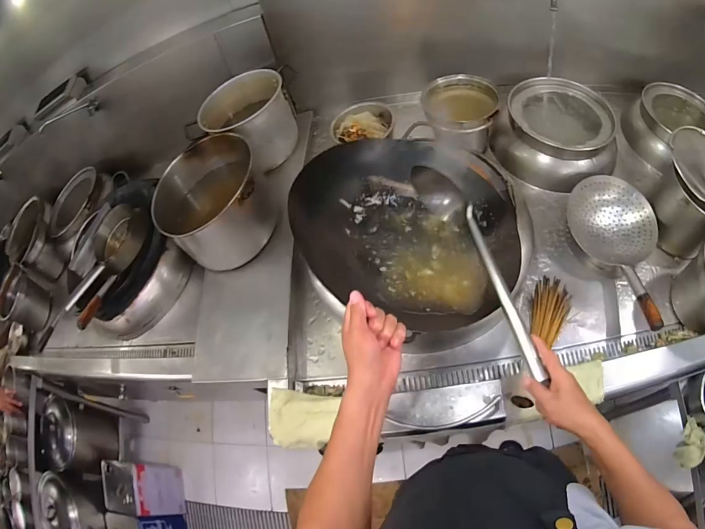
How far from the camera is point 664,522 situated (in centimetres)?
26.3

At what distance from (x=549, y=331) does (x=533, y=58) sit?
3.602 feet

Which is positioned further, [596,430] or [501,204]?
[501,204]

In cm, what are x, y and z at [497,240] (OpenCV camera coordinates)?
(29.1, -4.9, 73.0)

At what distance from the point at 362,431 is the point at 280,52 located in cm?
115.8

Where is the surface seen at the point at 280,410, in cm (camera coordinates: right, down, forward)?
(-17.2, 31.5, 79.3)

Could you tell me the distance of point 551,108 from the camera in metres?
0.938

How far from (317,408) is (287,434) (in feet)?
0.296

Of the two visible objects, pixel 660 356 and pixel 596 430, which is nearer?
pixel 596 430

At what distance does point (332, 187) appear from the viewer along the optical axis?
78.1cm

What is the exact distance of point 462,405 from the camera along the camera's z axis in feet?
2.302

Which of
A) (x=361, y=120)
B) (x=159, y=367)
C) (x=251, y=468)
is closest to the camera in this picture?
(x=159, y=367)

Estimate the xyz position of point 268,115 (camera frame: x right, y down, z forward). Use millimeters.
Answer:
(-263, -422, 1036)

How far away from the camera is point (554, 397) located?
423mm

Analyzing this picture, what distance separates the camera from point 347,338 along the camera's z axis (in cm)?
49.4

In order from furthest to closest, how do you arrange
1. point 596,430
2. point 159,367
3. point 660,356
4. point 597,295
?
point 159,367, point 597,295, point 660,356, point 596,430

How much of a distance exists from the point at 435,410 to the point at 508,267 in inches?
12.68

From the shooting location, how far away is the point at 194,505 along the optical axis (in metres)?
1.563

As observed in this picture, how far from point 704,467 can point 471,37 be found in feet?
4.858

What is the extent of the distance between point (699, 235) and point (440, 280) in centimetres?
68.1

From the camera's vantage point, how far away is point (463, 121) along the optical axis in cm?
97.0

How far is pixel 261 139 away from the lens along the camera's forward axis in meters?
1.083
